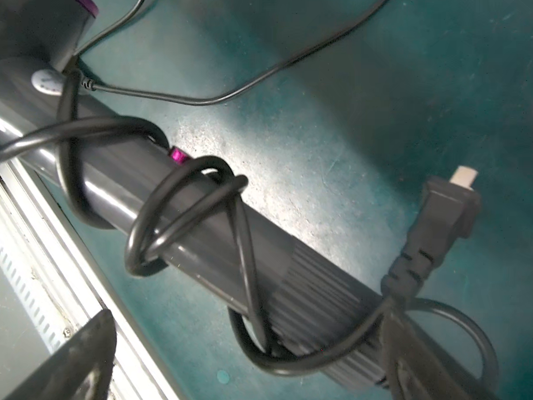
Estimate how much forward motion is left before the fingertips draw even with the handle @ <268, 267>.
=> 14 millimeters
